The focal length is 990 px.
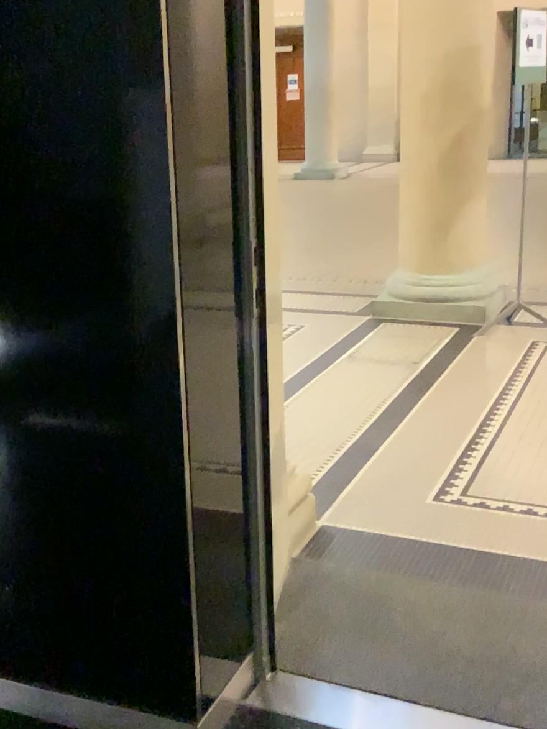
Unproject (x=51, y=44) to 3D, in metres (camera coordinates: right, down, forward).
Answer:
(-0.44, -0.63, 1.92)

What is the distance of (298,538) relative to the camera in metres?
3.31

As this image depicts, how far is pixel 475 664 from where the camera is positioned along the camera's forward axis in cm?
261

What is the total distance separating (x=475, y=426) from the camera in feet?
14.3

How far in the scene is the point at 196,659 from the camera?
2.33m

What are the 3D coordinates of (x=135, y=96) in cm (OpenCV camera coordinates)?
(-27, -52, 189)

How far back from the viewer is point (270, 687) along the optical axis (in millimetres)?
2494

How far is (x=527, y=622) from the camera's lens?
2804mm

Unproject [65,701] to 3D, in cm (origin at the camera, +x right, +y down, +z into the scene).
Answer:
(-50, 81, 238)

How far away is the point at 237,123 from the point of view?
2.17m

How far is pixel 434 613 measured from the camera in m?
2.86

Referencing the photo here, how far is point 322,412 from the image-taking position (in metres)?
4.62
